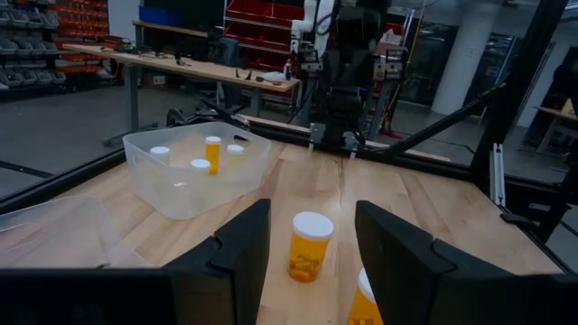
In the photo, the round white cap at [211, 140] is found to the left of the gripper.
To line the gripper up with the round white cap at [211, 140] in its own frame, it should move 153mm to the left and 80mm down.
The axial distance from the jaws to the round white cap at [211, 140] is 408mm.
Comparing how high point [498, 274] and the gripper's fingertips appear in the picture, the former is lower.
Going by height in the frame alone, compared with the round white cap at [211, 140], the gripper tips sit lower.
